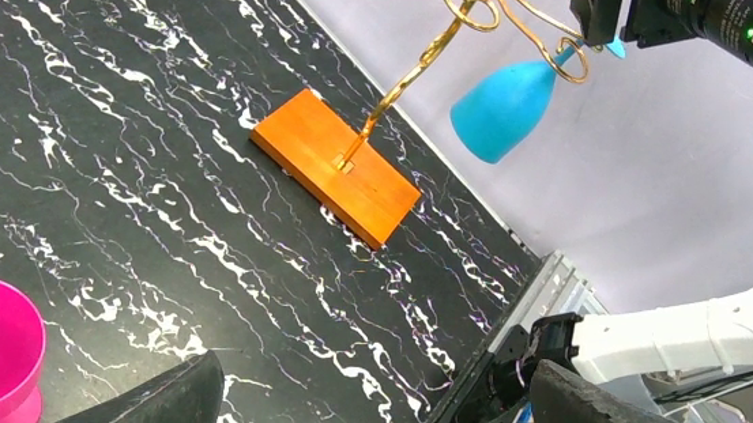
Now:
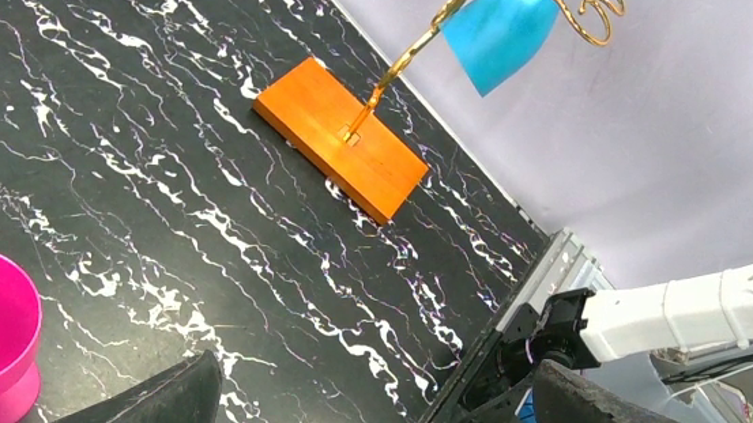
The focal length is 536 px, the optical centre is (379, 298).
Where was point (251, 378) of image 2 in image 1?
[247, 400]
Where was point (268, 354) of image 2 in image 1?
[264, 376]
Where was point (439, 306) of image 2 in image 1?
[431, 328]
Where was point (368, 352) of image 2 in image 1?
[361, 374]
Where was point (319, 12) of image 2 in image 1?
[315, 45]
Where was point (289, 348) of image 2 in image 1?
[284, 370]
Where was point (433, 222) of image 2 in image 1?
[426, 246]
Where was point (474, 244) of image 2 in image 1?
[466, 267]
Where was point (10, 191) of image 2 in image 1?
[16, 220]
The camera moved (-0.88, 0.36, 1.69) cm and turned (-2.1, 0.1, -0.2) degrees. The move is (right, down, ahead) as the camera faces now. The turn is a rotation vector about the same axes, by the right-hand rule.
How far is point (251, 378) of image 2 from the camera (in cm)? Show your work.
In image 1: (247, 400)
Lens distortion: small
With the camera's turn undone = (247, 400) rotated by (2.1, -0.1, 0.2) degrees = (247, 379)
Disparity in x = 247 - 251 = -4 px, too small to triangulate
Depth by eye ≈ 51.5 cm
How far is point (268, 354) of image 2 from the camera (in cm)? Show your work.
In image 1: (264, 376)
Lens distortion: small
With the camera's turn undone = (264, 376) rotated by (2.1, -0.1, 0.2) degrees = (263, 356)
Disparity in x = 263 - 268 = -5 px, too small to triangulate
Depth by eye ≈ 53.3 cm
